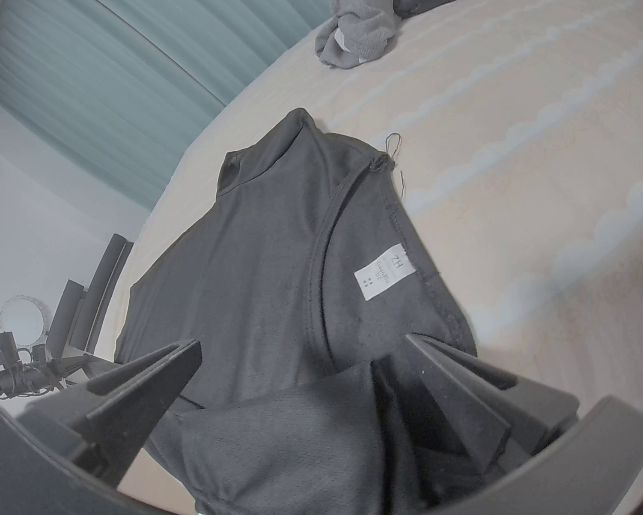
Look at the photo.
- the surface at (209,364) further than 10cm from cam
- Yes.
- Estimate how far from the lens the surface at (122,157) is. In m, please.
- 1.397m.
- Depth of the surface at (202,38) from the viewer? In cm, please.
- 81.5cm.
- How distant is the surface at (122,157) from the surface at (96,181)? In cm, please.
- 53.8cm.
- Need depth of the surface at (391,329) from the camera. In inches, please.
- 4.3in.
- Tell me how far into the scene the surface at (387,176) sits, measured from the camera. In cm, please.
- 14.5cm.
